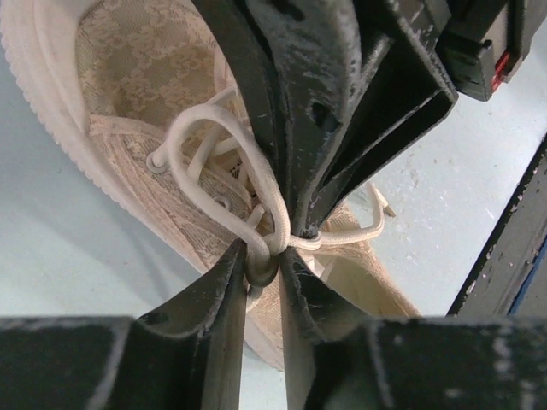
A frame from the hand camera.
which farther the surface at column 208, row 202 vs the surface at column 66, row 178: the surface at column 66, row 178
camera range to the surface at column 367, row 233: 178 millimetres
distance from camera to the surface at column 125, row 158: 144 millimetres
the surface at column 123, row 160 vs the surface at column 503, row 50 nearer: the surface at column 503, row 50
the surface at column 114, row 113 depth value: 147 millimetres
